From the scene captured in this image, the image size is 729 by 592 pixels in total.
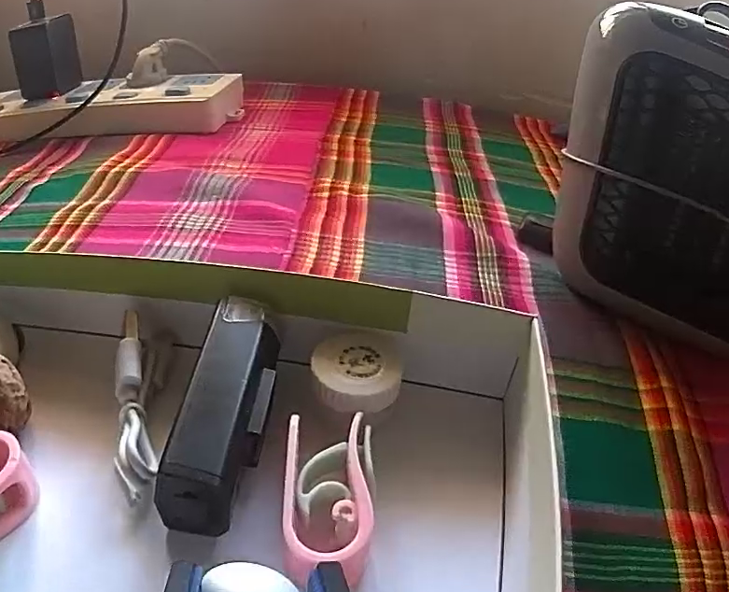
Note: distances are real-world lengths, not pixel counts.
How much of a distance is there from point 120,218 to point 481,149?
0.239m

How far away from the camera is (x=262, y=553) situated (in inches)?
5.16

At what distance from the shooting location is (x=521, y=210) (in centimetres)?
31.1

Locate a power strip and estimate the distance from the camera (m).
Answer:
(91, 108), 0.367 m

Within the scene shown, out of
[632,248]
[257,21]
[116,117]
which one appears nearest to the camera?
[632,248]

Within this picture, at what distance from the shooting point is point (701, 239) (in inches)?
7.73

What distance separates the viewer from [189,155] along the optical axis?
33.7cm

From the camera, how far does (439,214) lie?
29.0 centimetres

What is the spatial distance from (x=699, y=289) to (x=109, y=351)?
22.5 cm

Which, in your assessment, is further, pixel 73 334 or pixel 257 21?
pixel 257 21

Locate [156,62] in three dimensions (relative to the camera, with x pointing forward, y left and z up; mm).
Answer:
(397, 146, 186)

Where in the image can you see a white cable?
[138,426]

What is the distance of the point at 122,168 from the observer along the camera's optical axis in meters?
0.315

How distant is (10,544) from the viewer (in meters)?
0.121

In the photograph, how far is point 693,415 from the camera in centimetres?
19.3

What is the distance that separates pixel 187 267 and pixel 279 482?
2.79 inches

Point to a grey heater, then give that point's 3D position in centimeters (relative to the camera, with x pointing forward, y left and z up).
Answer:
(703, 183), at (18.8, -12.8, 4.9)

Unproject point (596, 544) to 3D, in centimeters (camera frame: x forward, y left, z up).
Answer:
(14.5, -7.0, -6.6)

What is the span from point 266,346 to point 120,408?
0.052 meters

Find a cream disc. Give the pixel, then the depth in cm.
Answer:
(355, 374), 16.0 cm

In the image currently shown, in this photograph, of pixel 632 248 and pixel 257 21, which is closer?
pixel 632 248
